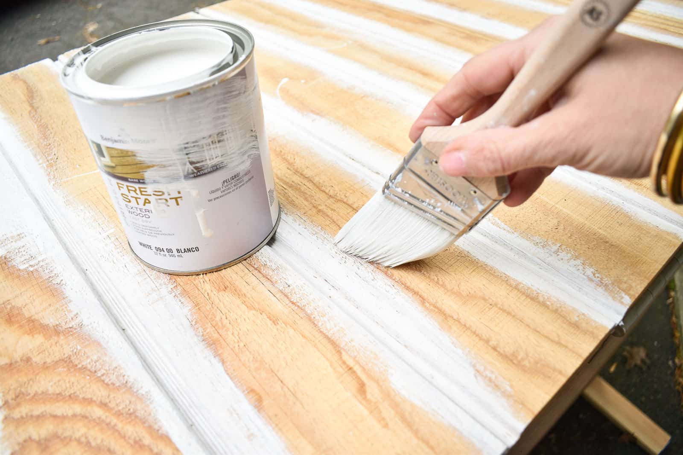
**How far back is point (x=37, y=178) relative to point (x=473, y=71), as seen by the camera? Answer in centimetres.**
By about 9.3 cm.

**How far into the scene is the paint can located at (x=179, y=140), counting from the camera? Answer in centimetres.**
The depth is 34.9 cm.

**Compute the depth of the metal can rim located at (x=172, y=93) in camera coordinates. Answer in centimetres.**
Close to 33.0 cm.

**How far back from the lens is point (x=643, y=249)? Answer in centimetres.**
The depth is 42.1 cm.

**What's the depth to point (x=477, y=357)? Answer in centimetres.**
Looks like 36.7 cm.

**what is distance between the metal can rim located at (x=172, y=93) and point (x=643, y=249)
Answer in centimetres.**
approx 29.7 cm

